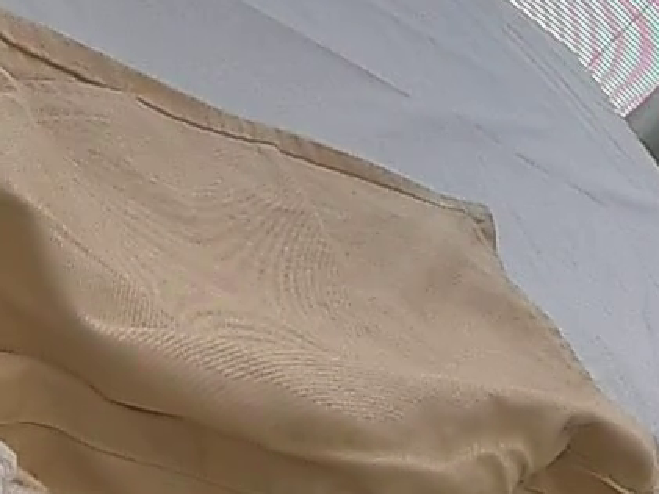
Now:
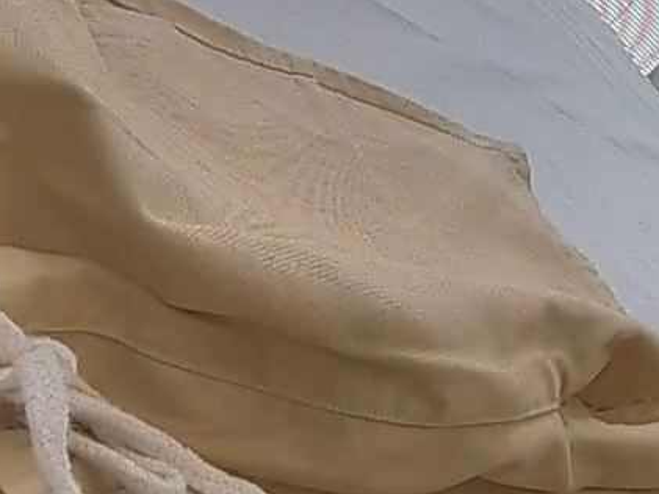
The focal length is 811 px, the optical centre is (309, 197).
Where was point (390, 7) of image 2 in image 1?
[360, 64]
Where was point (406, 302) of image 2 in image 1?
[341, 397]
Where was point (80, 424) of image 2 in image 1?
out of view
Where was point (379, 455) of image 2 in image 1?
out of view
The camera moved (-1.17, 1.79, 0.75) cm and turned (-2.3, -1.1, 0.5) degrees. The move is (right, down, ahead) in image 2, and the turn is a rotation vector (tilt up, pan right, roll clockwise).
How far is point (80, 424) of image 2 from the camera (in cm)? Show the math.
In image 1: out of view, so can't triangulate
Estimated depth ≈ 17.6 cm
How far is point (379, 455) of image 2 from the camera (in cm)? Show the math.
In image 1: out of view, so can't triangulate
Estimated depth ≈ 21.8 cm
